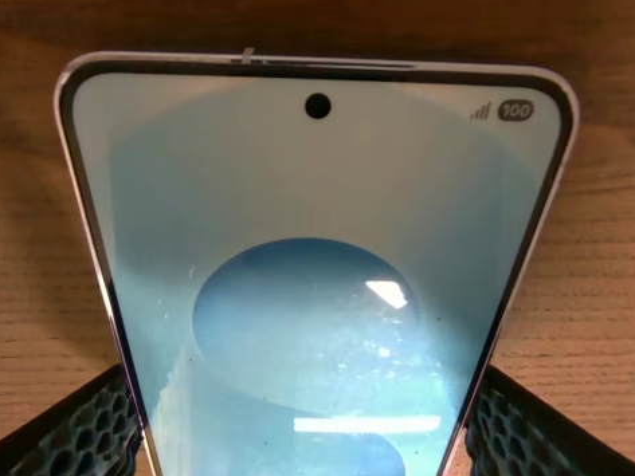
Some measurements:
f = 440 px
**Question:** i need the depth for the spot at pixel 206,56
Use cm. Just the number.
**Answer:** 5.8

**Question:** Could you estimate how far the spot at pixel 568,77 is from the camera in cm? Just the number.
**Answer:** 6.5

**Question:** Measure the straight-line distance from the spot at pixel 445,150 to the spot at pixel 568,77. Use cm. Just the number.
**Answer:** 2.2

**Question:** Could you estimate how far the spot at pixel 365,86 is from the camera in cm? Just the number.
**Answer:** 5.8

**Question:** Between the spot at pixel 446,51 and the spot at pixel 611,215, what's the distance in cm? Just the number.
**Answer:** 4.3

**Question:** Range to the spot at pixel 497,154 in cm? Just the number.
**Answer:** 6.4

